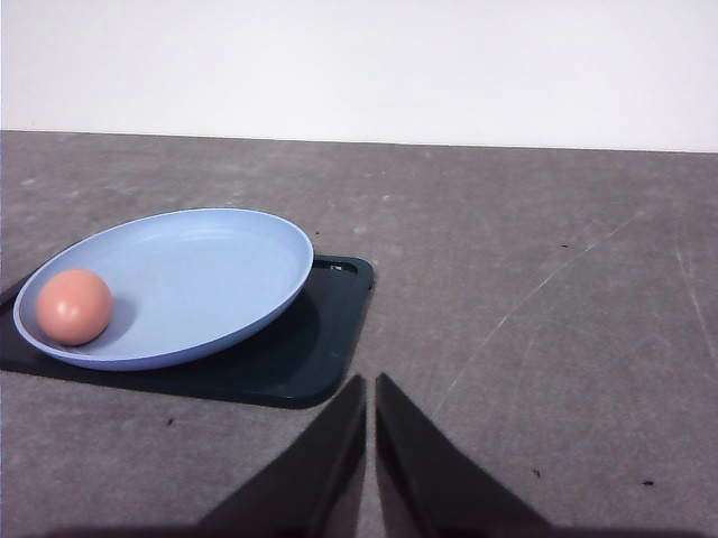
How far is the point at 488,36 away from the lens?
0.637 metres

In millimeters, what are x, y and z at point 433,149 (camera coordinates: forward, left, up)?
(700, -90, 163)

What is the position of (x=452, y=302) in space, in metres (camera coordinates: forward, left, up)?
(0.380, -0.063, -0.026)

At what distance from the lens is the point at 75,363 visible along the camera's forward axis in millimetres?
287

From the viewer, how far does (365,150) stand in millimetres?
697

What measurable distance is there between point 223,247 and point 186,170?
0.827 feet

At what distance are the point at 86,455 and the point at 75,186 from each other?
42.1cm

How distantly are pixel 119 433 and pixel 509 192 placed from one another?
444mm

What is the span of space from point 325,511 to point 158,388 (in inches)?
10.44

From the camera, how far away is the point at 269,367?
31.3 centimetres

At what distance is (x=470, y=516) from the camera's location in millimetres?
67

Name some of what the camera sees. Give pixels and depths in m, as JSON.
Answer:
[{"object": "flat black tray", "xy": [327, 335], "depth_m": 0.339}, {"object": "pinkish-brown egg", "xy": [75, 306], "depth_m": 0.312}, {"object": "blue plate", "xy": [213, 275], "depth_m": 0.394}]

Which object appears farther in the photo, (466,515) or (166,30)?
(166,30)

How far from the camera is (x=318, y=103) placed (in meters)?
0.711

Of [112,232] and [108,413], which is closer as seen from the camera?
[108,413]

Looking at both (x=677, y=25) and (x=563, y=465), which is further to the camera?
(x=677, y=25)

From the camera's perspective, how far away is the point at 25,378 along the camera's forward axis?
31.3cm

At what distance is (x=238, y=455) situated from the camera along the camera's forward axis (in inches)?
10.36
